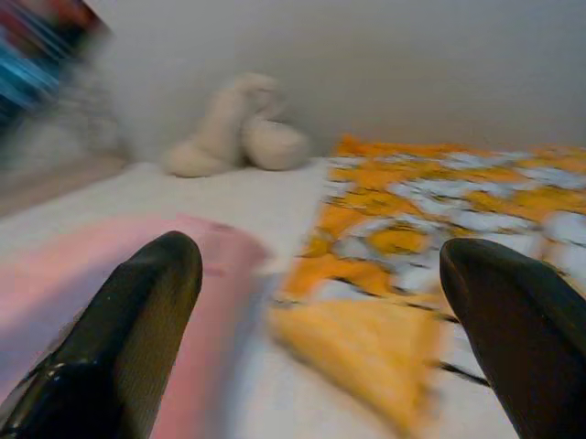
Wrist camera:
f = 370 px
(1) Is the surface at column 369, row 390 located more distant from the camera compared to the surface at column 392, row 169? Return a boolean.
Solution: false
(2) The surface at column 572, row 215: less than 56 in from camera? Return a boolean.
Solution: true
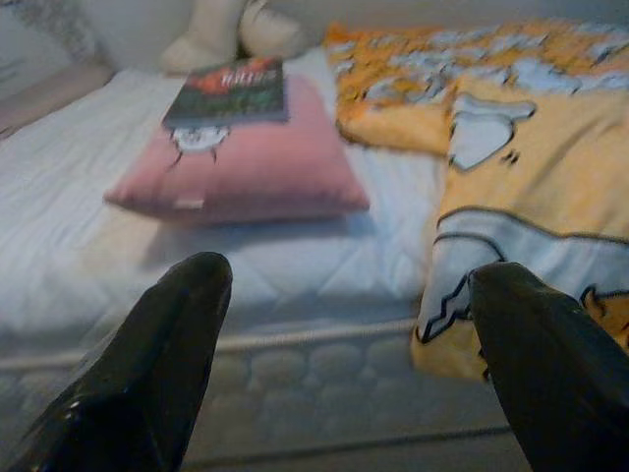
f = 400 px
(3) The surface at column 204, row 240: less than 30 in from camera? Return a boolean.
Solution: true
